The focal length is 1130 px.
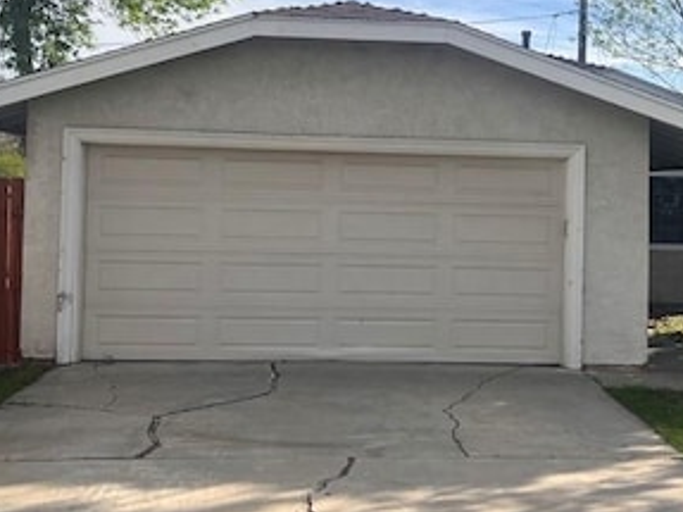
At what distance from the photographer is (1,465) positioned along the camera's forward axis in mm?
7551

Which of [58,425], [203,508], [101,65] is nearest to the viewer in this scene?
[203,508]

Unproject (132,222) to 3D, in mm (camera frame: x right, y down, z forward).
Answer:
(-2094, -347, 11614)

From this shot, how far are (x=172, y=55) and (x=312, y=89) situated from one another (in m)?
1.41

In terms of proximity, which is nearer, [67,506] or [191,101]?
[67,506]

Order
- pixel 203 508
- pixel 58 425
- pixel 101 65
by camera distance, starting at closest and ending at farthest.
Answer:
pixel 203 508, pixel 58 425, pixel 101 65

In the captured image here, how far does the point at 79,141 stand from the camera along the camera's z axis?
37.3 feet

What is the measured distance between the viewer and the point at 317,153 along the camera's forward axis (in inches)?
455

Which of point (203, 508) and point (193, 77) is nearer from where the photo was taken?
point (203, 508)

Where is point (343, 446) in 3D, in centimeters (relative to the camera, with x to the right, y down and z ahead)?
(3, 133, 807)

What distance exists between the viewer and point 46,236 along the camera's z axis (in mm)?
11420

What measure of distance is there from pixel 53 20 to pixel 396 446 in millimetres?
23045

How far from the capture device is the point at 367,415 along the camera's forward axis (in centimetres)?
914

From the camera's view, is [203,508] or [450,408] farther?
[450,408]

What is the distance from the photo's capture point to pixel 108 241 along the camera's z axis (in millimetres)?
11609

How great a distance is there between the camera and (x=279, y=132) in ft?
37.3

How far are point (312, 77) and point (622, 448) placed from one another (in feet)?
16.8

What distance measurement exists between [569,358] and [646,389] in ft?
3.85

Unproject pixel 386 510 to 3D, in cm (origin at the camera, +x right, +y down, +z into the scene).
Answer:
(26, 143, 649)

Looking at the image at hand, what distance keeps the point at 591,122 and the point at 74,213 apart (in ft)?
17.3

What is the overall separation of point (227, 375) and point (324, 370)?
96cm

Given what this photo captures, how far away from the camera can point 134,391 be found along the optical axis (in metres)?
10.1

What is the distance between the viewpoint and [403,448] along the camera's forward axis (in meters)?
8.01
